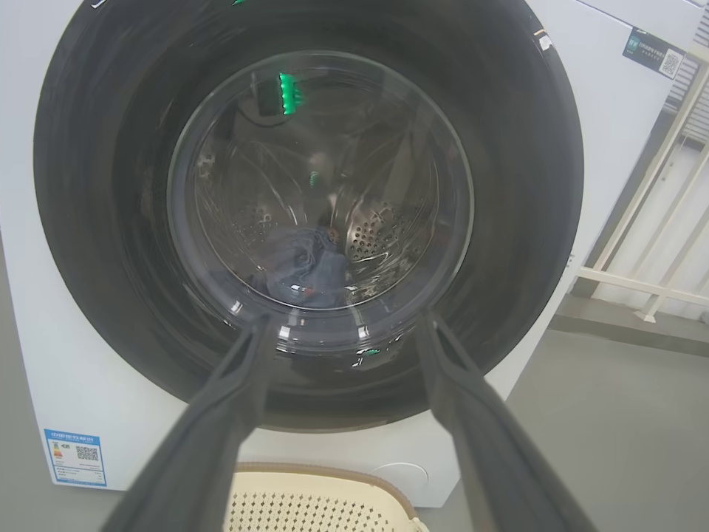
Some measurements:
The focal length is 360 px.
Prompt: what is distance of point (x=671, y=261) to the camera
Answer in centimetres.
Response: 146.7 cm

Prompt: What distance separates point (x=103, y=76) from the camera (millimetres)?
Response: 262 mm

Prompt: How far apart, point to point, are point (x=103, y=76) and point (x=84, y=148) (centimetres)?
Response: 5.7 cm

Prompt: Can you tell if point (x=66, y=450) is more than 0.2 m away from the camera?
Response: Yes

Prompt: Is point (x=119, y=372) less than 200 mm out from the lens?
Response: No

